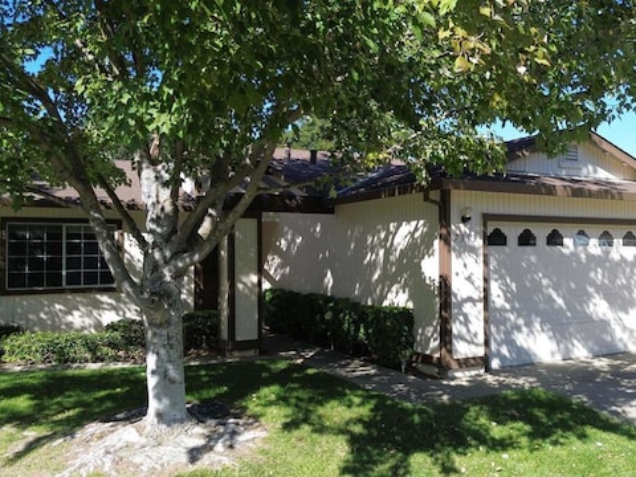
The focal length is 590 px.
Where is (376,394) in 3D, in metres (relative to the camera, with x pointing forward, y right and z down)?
(7.74, 0.78, 2.07)

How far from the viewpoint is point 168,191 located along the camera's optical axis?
639cm

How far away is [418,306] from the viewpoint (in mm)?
9659

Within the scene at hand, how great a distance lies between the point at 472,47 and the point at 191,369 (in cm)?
738

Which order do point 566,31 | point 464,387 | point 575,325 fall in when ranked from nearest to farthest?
1. point 566,31
2. point 464,387
3. point 575,325

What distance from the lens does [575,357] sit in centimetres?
1033

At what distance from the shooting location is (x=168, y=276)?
6.09 meters

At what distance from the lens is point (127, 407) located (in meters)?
7.13

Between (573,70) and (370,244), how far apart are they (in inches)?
247

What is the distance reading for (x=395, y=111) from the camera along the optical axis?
5.51 m

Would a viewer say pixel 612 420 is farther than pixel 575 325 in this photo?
No

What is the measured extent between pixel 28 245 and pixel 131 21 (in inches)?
318

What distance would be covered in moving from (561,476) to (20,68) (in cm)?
655

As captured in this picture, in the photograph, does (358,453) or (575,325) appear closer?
(358,453)

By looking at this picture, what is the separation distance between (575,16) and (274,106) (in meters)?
2.83

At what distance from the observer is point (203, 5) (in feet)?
12.7

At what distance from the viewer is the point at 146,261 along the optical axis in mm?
6212

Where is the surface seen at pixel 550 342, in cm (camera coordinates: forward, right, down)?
(1007, 406, 182)

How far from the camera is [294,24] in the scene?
405cm

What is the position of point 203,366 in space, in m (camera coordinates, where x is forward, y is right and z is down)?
(9.66, -1.87, 2.09)

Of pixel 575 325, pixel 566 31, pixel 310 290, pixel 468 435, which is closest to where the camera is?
pixel 566 31

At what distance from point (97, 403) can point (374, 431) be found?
11.6ft

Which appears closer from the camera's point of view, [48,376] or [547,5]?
[547,5]
